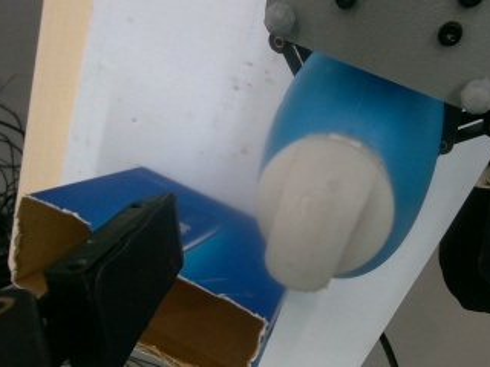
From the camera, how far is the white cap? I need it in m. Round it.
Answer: 0.06 m.
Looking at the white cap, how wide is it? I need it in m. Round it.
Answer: 0.03 m.
